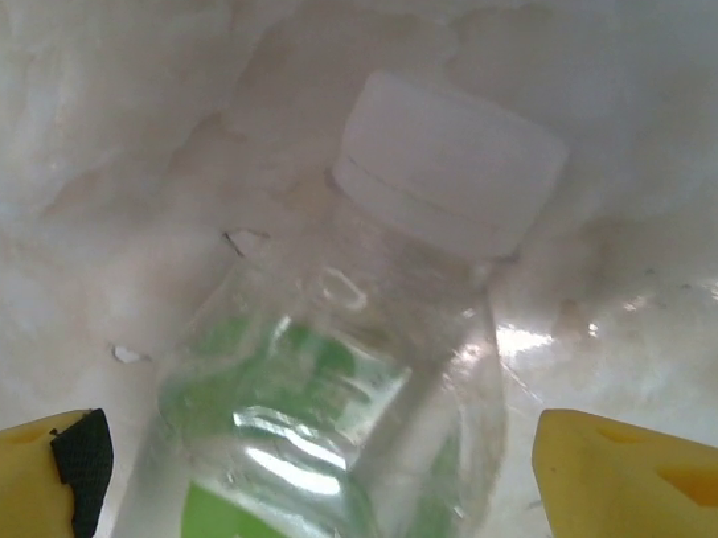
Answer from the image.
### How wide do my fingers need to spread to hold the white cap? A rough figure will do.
I'd say 2 in.

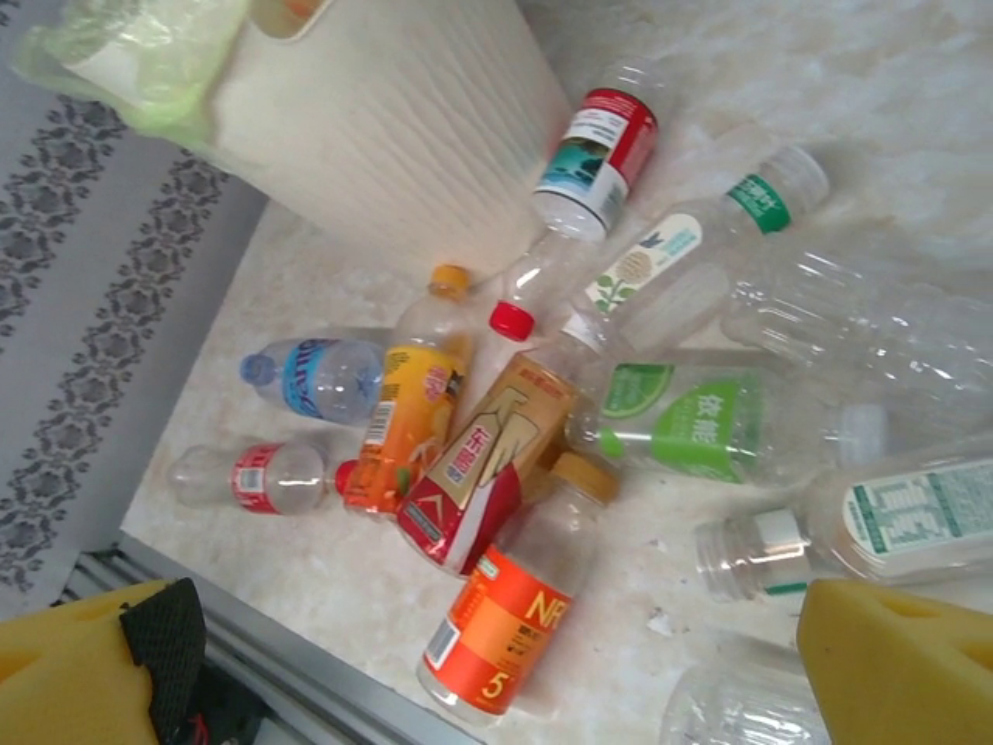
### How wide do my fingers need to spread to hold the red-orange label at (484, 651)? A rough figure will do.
I'd say 2 in.

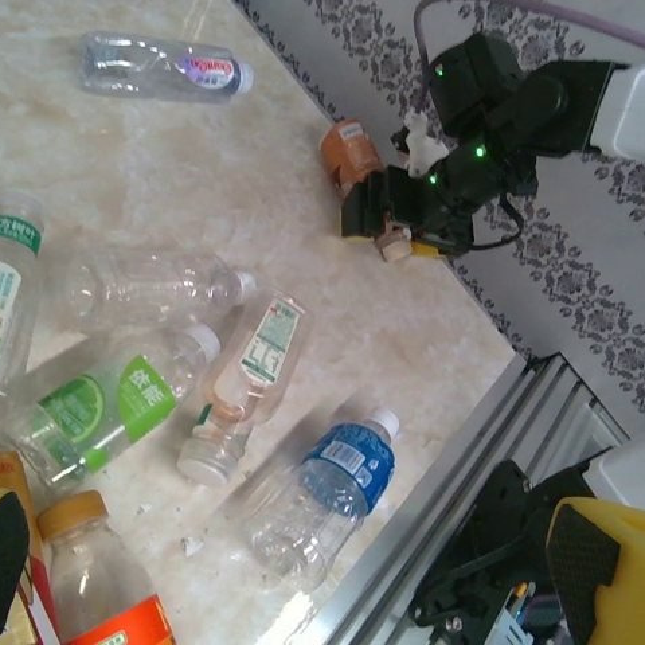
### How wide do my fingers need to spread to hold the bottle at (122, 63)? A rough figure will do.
I'd say 2 in.

